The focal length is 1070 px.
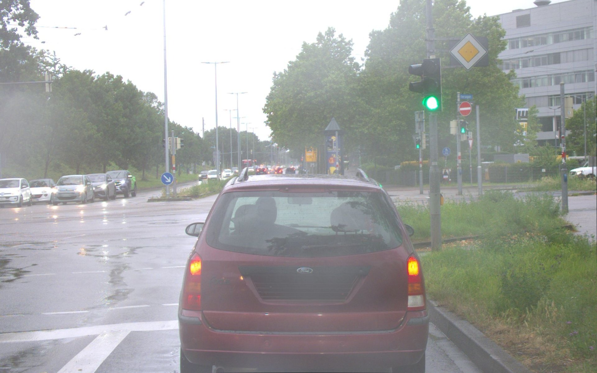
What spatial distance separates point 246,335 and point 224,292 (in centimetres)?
29

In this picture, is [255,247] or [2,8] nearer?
[255,247]

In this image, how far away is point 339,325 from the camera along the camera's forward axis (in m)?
6.43

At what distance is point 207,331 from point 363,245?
1.07m

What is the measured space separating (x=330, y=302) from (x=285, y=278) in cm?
31

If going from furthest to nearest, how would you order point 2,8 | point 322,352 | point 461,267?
point 2,8, point 461,267, point 322,352

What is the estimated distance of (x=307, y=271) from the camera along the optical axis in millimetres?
6424

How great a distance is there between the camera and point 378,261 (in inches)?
254

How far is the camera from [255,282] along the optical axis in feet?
21.1

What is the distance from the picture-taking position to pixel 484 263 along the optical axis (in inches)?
507

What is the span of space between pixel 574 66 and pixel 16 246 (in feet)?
54.1

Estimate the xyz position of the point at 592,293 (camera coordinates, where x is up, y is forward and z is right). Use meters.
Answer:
(-1.04, 10.00, 2.77)

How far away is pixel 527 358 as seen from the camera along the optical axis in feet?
26.2

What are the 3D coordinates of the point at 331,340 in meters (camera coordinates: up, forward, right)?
(-0.95, 6.41, 0.21)

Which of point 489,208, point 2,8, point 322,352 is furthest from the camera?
point 2,8

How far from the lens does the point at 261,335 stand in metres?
6.44

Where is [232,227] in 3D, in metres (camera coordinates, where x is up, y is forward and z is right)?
(-0.27, 6.52, -0.39)

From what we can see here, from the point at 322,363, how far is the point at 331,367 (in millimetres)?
74

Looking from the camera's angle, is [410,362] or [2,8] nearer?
[410,362]

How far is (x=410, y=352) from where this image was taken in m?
6.38

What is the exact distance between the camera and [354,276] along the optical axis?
6458 millimetres

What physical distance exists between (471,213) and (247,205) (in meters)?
14.8

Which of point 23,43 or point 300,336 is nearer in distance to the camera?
point 300,336
